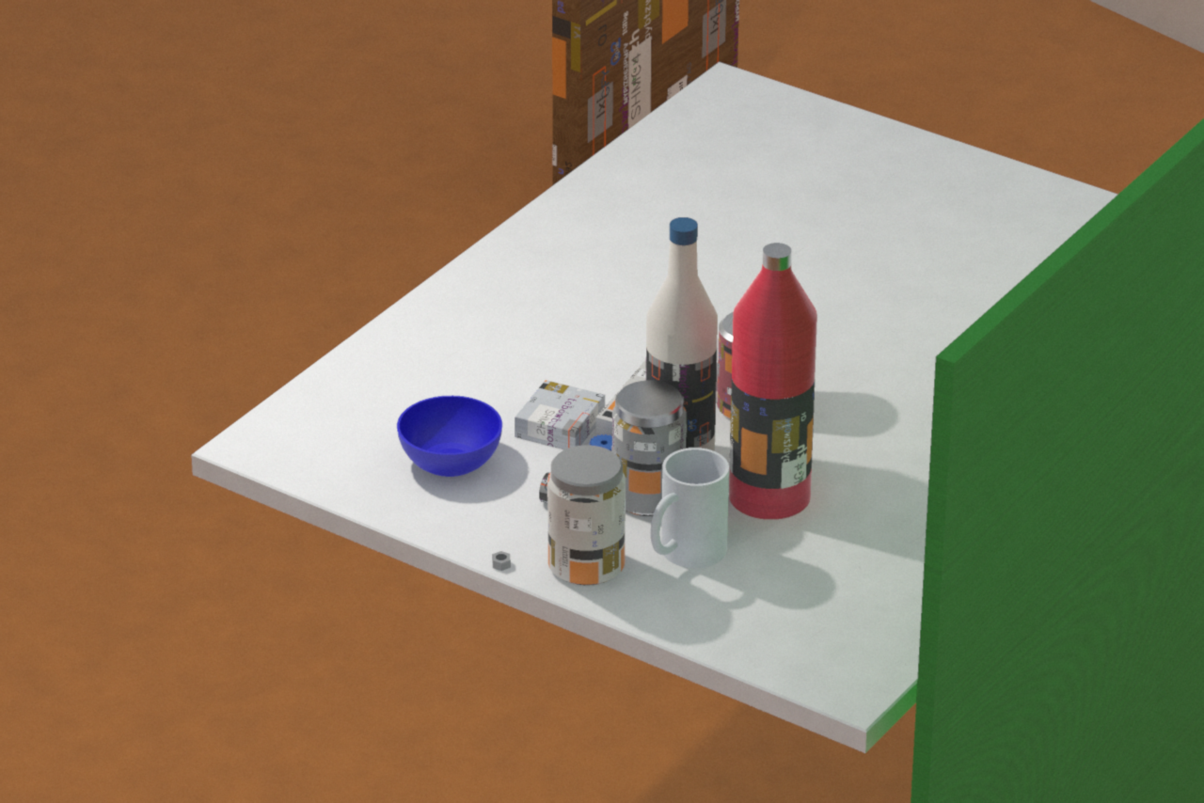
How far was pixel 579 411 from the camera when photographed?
4651 millimetres

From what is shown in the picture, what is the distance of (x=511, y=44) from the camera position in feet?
23.854

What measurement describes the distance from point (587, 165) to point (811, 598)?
910 mm

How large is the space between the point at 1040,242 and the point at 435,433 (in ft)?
2.678

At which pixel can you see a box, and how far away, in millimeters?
[559, 416], 4643 millimeters

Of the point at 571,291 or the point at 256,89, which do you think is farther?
the point at 256,89

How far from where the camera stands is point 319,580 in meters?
5.985

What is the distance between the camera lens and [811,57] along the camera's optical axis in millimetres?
7236

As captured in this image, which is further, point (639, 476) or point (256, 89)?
point (256, 89)

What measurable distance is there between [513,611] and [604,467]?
5.132 feet

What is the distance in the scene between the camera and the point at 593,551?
440.0cm

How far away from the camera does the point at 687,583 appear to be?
4435mm

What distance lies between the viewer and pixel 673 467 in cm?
445.4

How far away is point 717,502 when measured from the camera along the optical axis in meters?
4.420

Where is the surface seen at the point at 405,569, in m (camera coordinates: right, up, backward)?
(-0.277, -0.237, -6.008)

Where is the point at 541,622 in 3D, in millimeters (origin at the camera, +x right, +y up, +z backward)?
(-84, -308, -5904)

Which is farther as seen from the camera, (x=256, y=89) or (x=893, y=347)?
(x=256, y=89)

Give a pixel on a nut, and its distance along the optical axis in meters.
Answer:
(500,560), 4.450 meters

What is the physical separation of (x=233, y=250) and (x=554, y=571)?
2.377 m
